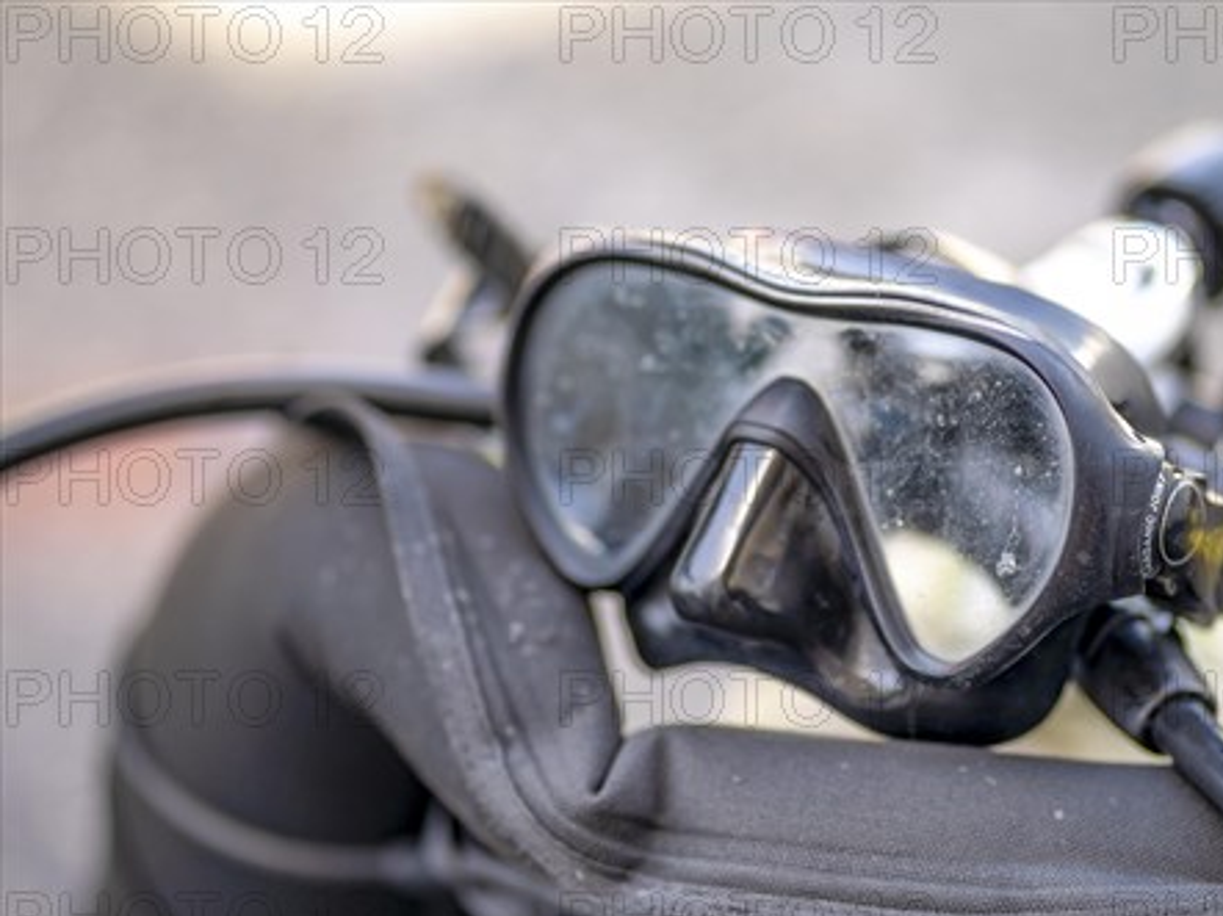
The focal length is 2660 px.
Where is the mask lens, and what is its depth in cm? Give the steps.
Position in the image: (881, 399)
Endpoints: (527, 350), (1069, 510)
Span in the image = √((1069 − 527)² + (510 − 350)²) = 565 px
True span ≈ 13.3 cm
Distance from the camera = focal length × true span / span in the image = 2660 × 13.3 / 565 = 62.6 cm
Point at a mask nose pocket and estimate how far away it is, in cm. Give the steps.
Position in the image: (765, 554)
Endpoints: (729, 452), (795, 640)
Span in the image = √((795 − 729)² + (640 − 452)²) = 199 px
True span ≈ 4.7 cm
Distance from the camera = focal length × true span / span in the image = 2660 × 4.7 / 199 = 62.8 cm
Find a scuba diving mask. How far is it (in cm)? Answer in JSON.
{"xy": [853, 480], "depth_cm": 63.0}
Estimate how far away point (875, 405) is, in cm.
62.3
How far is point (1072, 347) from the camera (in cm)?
59.6
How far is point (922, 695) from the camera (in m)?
0.630
